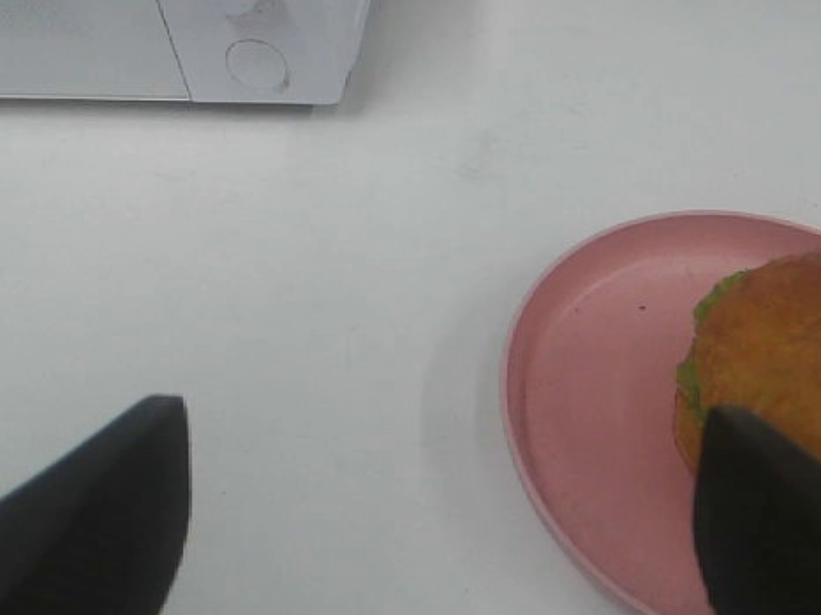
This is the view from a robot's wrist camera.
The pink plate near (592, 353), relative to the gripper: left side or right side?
right
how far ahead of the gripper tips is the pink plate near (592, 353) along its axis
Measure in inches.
10.3 inches
